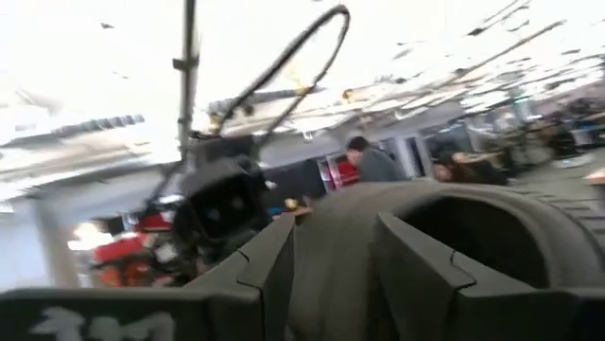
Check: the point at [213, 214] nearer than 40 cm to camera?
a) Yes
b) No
a)
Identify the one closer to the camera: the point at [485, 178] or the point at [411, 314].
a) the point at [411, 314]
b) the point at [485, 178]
a)
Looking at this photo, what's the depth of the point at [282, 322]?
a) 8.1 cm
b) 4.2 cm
a)
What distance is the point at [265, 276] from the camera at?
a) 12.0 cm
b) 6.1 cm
b)
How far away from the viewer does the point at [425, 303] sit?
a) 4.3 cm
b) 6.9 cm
b)
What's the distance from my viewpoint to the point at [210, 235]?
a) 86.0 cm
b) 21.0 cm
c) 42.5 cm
b)
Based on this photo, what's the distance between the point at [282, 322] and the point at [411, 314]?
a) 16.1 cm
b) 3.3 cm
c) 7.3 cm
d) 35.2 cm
b)
